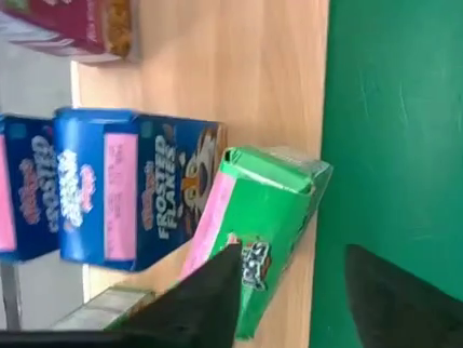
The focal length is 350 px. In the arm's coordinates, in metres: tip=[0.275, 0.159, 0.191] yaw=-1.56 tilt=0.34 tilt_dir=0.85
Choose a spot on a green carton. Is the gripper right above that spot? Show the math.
Green carton: pixel (270, 183)
Going straight down, the gripper lands at: (308, 235)
Gap right in the picture: about -0.013 m
Gap up in the picture: about 0.022 m
Picture right, in the arm's axes = (cos(yaw), sin(yaw)) = (cos(-1.56), sin(-1.56)) = (0.011, -1.000)
Picture up, in the arm's axes = (-sin(yaw), cos(yaw)) = (1.000, 0.011)
Move = gap right * picture right + gap up * picture up = -0.013 * (0.011, -1.000) + 0.022 * (1.000, 0.011) = (0.022, 0.013) m
New position = tip + move = (0.275, 0.159) + (0.022, 0.013) = (0.297, 0.172) m
Distance to move = sqrt(0.022^2 + 0.013^2) = 0.026 m
Lined up (within 0.02 m)? 0.026 >= 0.02, so no
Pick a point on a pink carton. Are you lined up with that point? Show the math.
Pink carton: pixel (76, 28)
Going straight down, the gripper lands at: (308, 235)
Gap right in the picture: about -0.139 m
Gap up in the picture: about 0.105 m
Picture right, in the arm's axes = (cos(yaw), sin(yaw)) = (cos(-1.56), sin(-1.56)) = (0.011, -1.000)
Picture up, in the arm's axes = (-sin(yaw), cos(yaw)) = (1.000, 0.011)
Move = gap right * picture right + gap up * picture up = -0.139 * (0.011, -1.000) + 0.105 * (1.000, 0.011) = (0.103, 0.140) m
New position = tip + move = (0.275, 0.159) + (0.103, 0.140) = (0.378, 0.299) m
Distance to move = sqrt(0.103^2 + 0.140^2) = 0.174 m
Lined up (within 0.02 m)? 0.174 >= 0.02, so no
